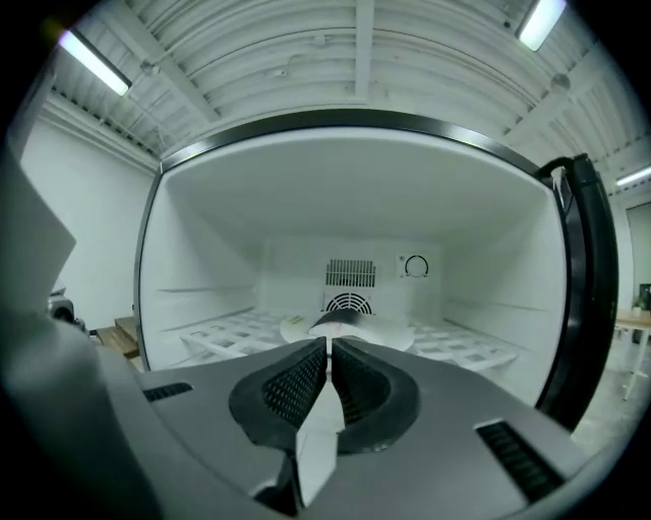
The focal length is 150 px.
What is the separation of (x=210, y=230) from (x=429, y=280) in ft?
1.349

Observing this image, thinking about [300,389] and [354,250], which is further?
[354,250]

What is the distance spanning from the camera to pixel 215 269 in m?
0.237

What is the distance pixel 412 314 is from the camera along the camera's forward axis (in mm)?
269

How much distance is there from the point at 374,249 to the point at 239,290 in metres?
0.276

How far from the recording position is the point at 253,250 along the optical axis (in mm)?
302

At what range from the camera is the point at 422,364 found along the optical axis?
61 mm

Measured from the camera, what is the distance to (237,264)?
10.79 inches

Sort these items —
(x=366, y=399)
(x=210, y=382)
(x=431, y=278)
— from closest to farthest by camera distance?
(x=210, y=382) < (x=366, y=399) < (x=431, y=278)

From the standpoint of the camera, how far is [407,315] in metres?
0.270

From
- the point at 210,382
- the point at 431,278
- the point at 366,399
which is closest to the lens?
the point at 210,382

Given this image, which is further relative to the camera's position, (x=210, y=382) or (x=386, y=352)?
(x=386, y=352)

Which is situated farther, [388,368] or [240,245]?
[240,245]

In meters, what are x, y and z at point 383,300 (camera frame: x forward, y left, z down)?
(0.276, -0.107, 0.068)

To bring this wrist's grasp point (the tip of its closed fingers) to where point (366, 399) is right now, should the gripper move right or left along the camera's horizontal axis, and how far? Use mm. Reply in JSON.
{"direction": "right", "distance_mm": 28}

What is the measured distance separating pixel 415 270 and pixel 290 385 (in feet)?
0.929

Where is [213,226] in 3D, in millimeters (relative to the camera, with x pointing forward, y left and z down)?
(227, 197, -65)

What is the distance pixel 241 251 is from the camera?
0.279 metres

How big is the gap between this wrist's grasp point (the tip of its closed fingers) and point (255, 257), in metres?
0.255

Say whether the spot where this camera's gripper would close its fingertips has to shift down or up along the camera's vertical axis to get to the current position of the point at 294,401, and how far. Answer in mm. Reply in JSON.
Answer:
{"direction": "down", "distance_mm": 23}

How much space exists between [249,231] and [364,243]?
0.748 ft

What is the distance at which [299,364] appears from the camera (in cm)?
7.3

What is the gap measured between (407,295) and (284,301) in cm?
24.3

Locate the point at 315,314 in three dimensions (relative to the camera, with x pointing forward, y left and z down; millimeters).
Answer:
(289, 22, 97)

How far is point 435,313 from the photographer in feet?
0.859

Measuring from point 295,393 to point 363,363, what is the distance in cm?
4.1

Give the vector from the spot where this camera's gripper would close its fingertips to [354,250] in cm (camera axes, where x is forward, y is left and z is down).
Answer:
(18.2, -5.9, -7.9)
